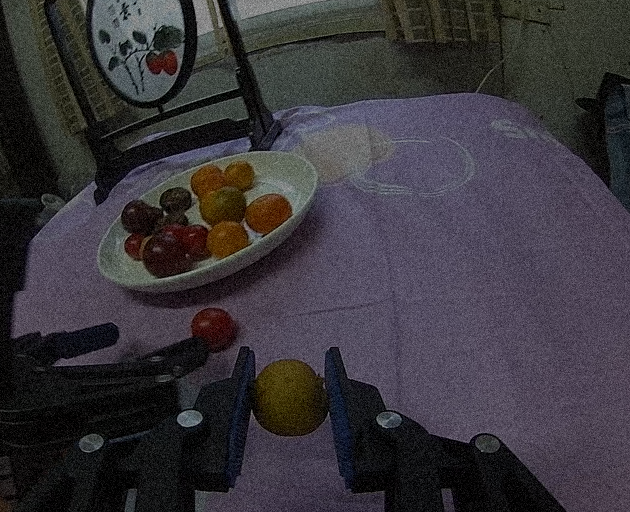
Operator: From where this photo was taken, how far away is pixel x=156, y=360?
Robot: 14 cm.
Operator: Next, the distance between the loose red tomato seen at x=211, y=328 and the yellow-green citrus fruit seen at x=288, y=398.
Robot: 14 cm.
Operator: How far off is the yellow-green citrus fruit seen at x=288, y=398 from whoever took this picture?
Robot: 10 cm.
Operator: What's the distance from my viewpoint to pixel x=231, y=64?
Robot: 99 cm.
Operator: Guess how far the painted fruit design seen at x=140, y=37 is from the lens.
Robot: 40 cm.
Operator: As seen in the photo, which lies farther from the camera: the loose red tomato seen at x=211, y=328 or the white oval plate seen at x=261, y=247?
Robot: The white oval plate.
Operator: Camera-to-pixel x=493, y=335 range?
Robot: 18 cm.
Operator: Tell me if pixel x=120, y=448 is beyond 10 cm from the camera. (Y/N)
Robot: N.
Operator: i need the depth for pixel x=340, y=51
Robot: 93 cm.
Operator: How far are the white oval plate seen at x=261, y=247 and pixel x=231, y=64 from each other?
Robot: 102 cm.
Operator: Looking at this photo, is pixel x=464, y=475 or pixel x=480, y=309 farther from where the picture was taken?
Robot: Pixel x=480, y=309.
